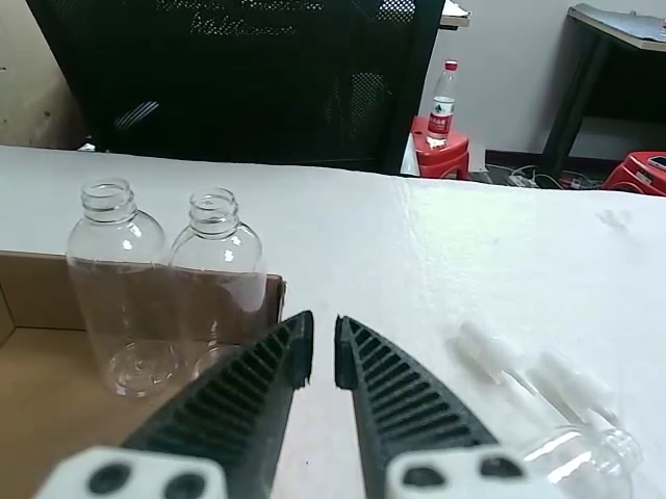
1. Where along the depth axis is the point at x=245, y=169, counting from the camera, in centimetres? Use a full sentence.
Measured from the camera, the point at x=245, y=169 is 55.0 cm away.
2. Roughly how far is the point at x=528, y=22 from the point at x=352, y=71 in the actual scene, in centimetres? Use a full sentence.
The distance of the point at x=528, y=22 from the point at x=352, y=71 is about 140.8 cm.
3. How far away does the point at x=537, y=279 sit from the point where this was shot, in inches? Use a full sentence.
Along the camera's viewing axis, the point at x=537, y=279 is 16.7 in out.
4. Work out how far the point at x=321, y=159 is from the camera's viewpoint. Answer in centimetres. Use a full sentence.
In this image, the depth of the point at x=321, y=159 is roughly 73.0 cm.
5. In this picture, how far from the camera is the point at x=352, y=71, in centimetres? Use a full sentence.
The distance between the lens and the point at x=352, y=71 is 64.8 cm.
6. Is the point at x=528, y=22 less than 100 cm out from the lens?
no
